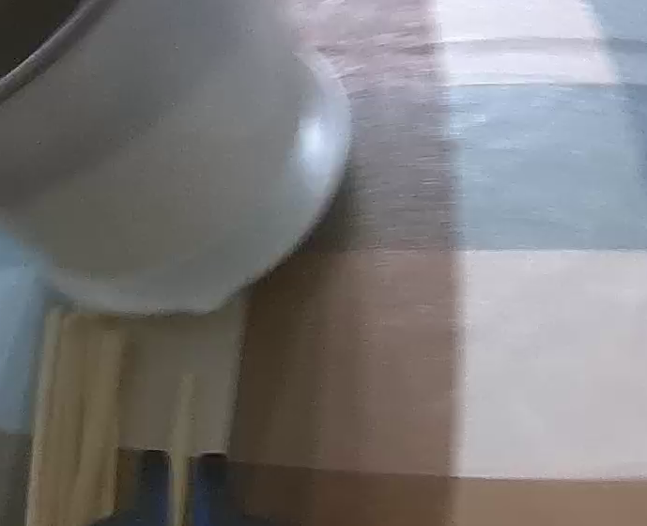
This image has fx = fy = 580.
Please tell me the depth of the point at (x=359, y=320) as seen from the camera. (Unit: cm) Return JSON. -> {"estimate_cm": 16.7}
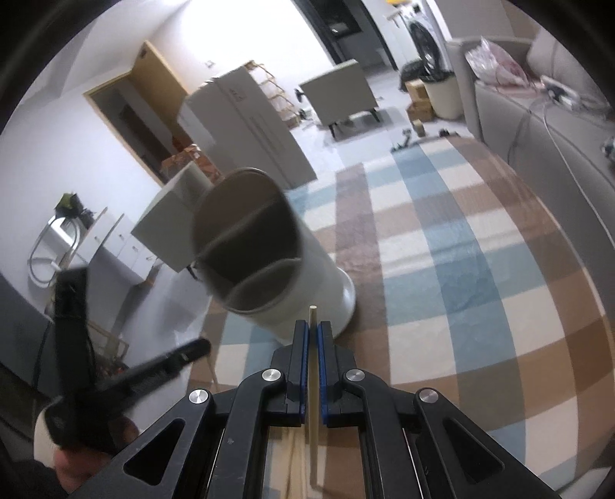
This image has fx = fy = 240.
Please tell me the depth of the point at (x=177, y=128) as seen from the camera. (Unit: cm) Return JSON. -> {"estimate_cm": 228.1}
